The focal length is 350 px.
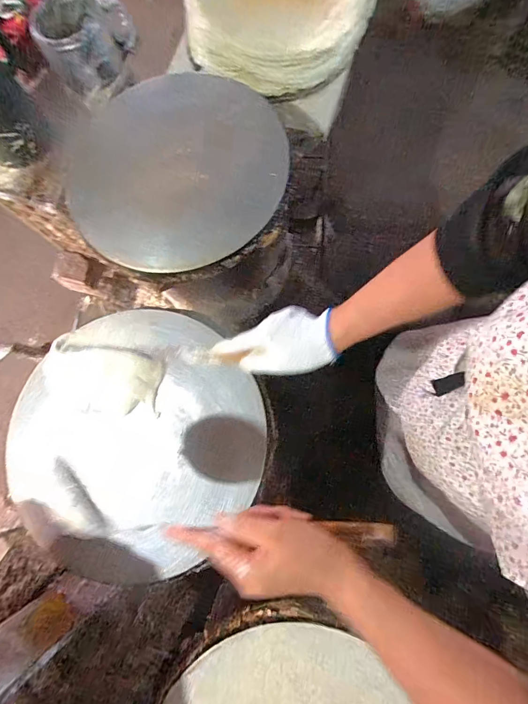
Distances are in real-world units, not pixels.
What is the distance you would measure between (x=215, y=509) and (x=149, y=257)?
15.83 inches

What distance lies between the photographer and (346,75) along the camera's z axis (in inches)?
30.50

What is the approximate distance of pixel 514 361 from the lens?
0.882 feet

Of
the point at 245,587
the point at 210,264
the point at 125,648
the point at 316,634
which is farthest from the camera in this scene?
the point at 125,648

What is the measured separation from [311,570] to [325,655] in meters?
0.238

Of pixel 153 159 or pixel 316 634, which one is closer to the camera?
pixel 316 634

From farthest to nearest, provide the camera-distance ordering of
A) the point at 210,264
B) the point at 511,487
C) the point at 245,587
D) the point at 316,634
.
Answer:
the point at 210,264
the point at 316,634
the point at 245,587
the point at 511,487

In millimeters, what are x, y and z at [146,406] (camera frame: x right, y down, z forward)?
(-171, 80, 513)

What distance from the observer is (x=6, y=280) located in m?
1.415

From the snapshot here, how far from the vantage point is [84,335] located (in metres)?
0.547

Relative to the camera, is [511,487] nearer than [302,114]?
Yes

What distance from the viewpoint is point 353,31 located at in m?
0.725

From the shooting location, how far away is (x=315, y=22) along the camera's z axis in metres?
0.680

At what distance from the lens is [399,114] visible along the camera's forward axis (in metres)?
0.912

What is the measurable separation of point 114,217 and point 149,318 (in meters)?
0.198

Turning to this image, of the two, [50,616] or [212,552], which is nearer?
[212,552]

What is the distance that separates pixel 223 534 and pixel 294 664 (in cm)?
26.2

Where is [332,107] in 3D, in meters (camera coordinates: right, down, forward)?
(0.153, -0.547, 0.789)

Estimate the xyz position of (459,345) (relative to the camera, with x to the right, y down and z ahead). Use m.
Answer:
(0.291, -0.009, 0.525)

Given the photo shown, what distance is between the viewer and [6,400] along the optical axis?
1.445m

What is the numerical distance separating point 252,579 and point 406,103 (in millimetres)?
1126

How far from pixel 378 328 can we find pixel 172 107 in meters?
0.531

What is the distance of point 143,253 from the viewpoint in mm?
584
